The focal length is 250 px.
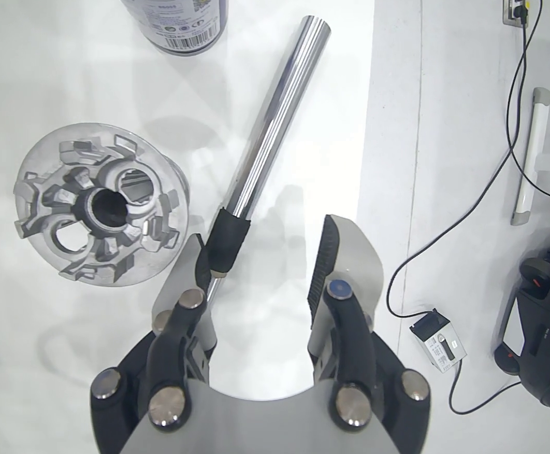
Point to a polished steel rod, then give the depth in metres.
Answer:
(273, 121), 0.134 metres

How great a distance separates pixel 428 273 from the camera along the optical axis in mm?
865

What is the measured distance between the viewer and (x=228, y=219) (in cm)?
13.7

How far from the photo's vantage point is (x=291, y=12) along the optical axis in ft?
0.415

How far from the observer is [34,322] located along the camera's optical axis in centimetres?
15.0

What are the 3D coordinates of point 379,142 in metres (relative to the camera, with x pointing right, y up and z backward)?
(0.300, 0.237, -0.727)

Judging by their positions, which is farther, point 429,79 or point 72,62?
point 429,79

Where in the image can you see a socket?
(515, 4)

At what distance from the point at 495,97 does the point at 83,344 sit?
113.4 cm

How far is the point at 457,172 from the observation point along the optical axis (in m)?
0.793

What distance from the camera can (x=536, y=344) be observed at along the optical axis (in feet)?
2.930

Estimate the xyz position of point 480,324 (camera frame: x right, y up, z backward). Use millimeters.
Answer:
(821, -393, -980)

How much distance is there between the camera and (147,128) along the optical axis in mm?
131

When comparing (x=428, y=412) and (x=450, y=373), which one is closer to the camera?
(x=428, y=412)

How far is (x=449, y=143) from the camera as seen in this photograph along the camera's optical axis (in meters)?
0.765

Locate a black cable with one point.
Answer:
(516, 162)

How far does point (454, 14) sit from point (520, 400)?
1.728 meters

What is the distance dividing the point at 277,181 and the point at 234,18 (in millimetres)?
88

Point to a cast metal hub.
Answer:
(101, 204)

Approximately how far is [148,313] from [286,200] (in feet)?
0.378

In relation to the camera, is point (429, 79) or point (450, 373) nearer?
point (429, 79)
